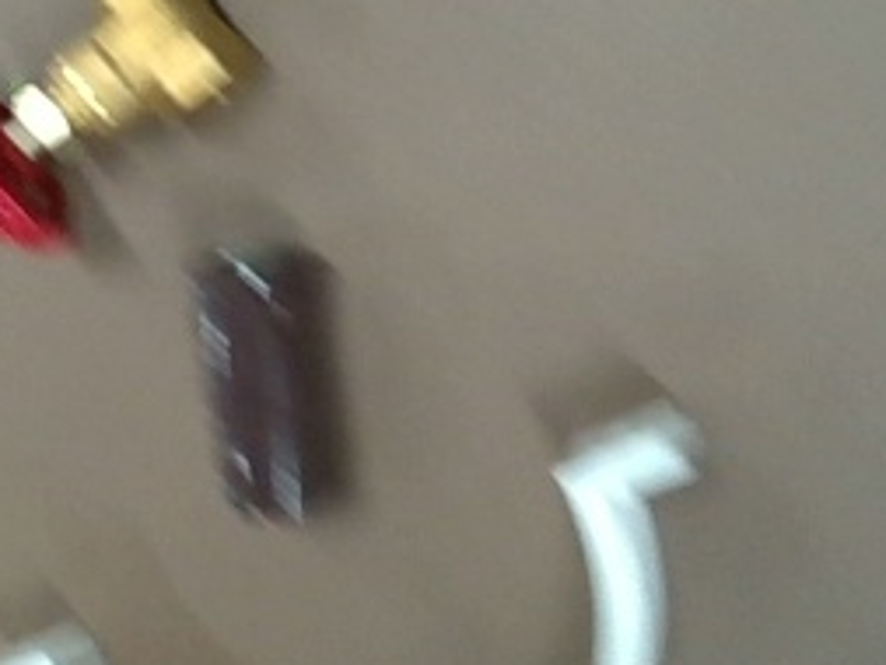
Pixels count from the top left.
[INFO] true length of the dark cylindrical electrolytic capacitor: 6.4 cm
